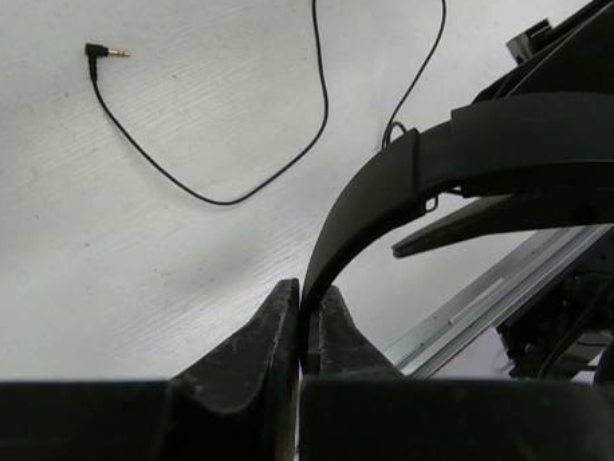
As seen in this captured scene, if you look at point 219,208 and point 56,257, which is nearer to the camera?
point 56,257

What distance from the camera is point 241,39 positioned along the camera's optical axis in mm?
398

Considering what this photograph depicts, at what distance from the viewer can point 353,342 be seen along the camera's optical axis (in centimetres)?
9.8

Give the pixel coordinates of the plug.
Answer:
(101, 51)

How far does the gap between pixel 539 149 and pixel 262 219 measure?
33.5 cm

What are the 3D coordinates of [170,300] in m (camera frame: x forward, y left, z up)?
(0.383, 0.098, -0.051)

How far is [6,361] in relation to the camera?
343 millimetres

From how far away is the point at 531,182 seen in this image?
83 mm

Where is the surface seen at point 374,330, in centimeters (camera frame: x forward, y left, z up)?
(45.0, -5.8, -8.6)

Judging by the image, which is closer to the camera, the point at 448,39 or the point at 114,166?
the point at 114,166

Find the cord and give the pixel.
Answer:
(319, 56)

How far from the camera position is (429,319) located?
0.472m

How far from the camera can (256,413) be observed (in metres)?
0.065

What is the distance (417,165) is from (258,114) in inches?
12.83

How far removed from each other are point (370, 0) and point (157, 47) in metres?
0.183

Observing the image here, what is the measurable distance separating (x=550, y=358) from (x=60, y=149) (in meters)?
0.464

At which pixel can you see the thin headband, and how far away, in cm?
[554, 137], 8.1 cm

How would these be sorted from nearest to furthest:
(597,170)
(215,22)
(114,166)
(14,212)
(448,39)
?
(597,170) < (14,212) < (114,166) < (215,22) < (448,39)

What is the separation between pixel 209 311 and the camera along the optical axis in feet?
1.292

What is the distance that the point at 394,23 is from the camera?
45.0 cm
